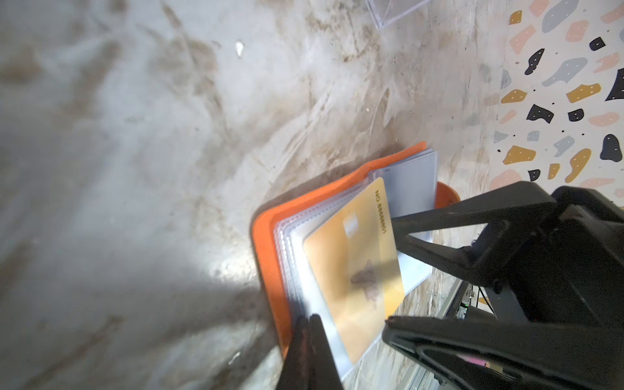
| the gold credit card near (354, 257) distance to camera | 10 centimetres |
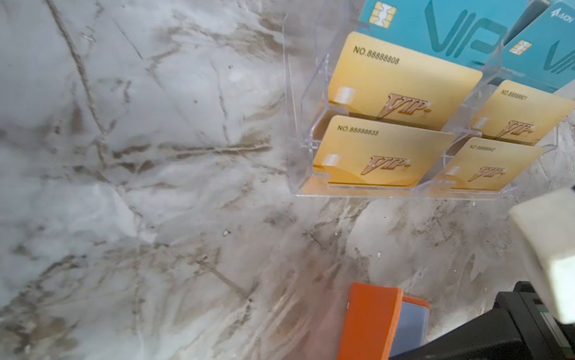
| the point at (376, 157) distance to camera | 17 centimetres |
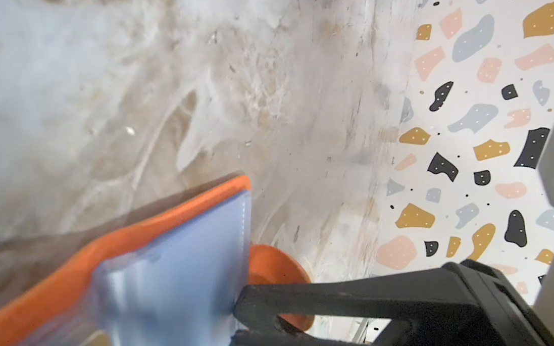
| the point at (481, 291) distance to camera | 14 centimetres |
